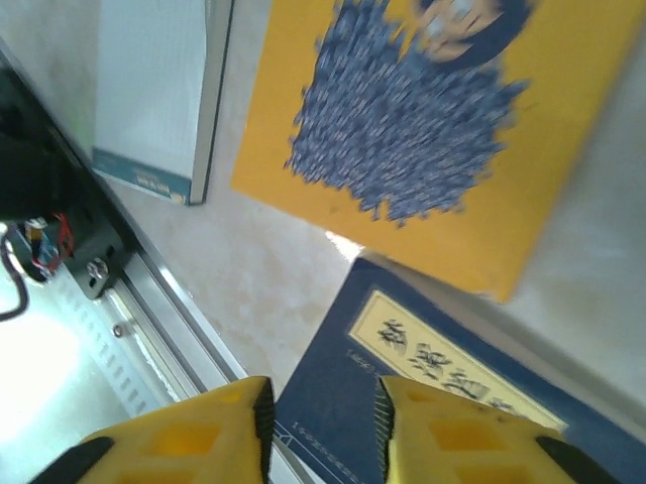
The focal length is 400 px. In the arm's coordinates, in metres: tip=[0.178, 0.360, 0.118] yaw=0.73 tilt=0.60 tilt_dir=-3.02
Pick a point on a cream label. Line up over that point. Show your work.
Cream label: at (444, 353)
Where the gripper would land: (426, 305)
Error right in the image: about 0.008 m
Error up in the image: about -0.021 m
Image right, in the arm's axes = (cos(yaw), sin(yaw)) = (cos(0.73), sin(0.73)) = (0.745, 0.667)
Image up, in the arm's axes = (-sin(yaw), cos(yaw)) = (-0.667, 0.745)
Move = error right * image right + error up * image up = 0.008 * (0.745, 0.667) + (-0.021) * (-0.667, 0.745) = (0.020, -0.010) m
New position = tip + move = (0.178, 0.360) + (0.020, -0.010) = (0.198, 0.350) m
Length of the move = sqrt(0.020^2 + (-0.010)^2) = 0.022 m
Lined up to begin with (within 0.02 m)? 0.022 >= 0.02, so no
